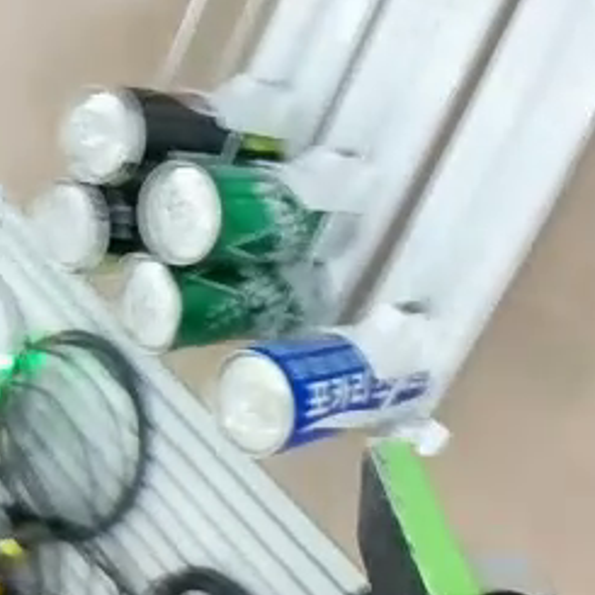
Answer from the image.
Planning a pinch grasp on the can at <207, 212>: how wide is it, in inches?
2.0 inches

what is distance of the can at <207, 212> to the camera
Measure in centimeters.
42.9 centimeters

